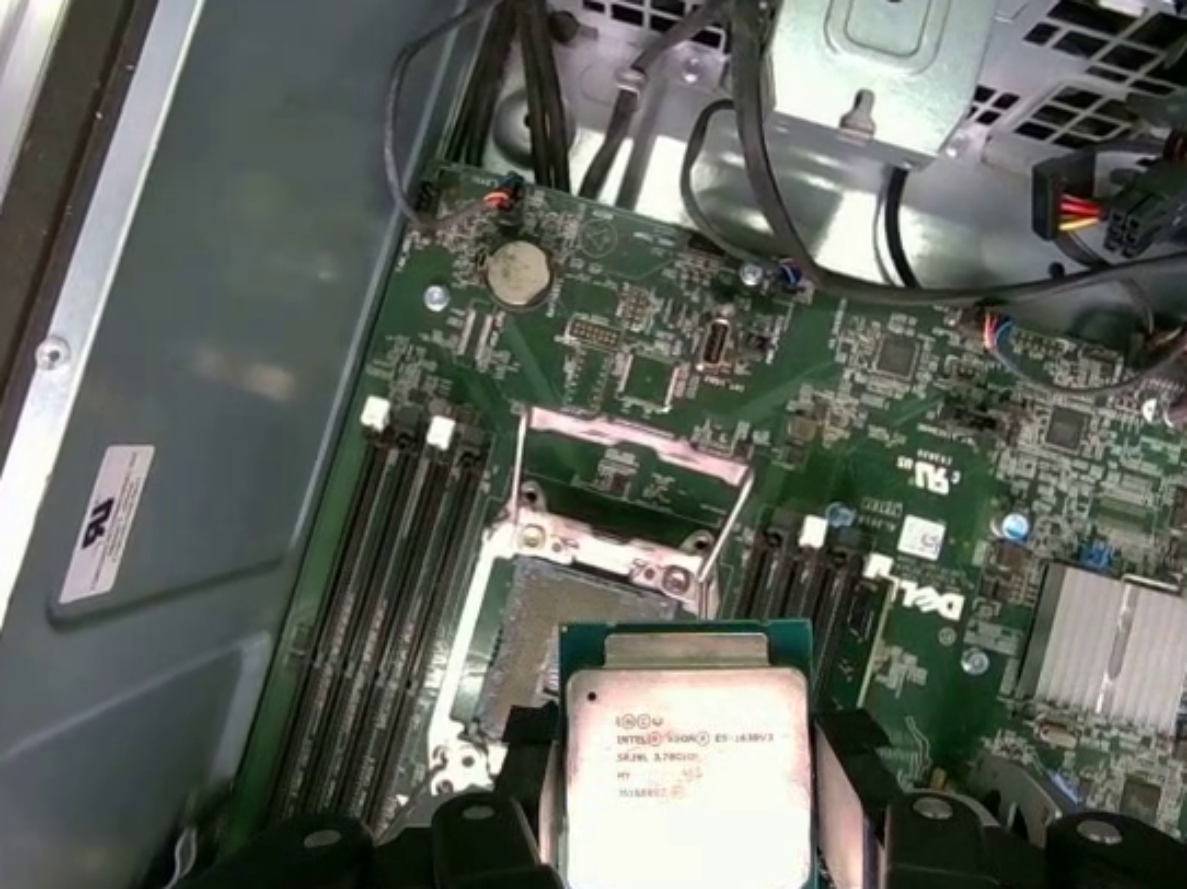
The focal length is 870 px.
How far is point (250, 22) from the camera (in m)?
0.15
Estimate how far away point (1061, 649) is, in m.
0.26
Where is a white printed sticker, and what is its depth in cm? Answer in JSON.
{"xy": [114, 500], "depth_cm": 16.1}
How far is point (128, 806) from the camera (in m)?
0.21
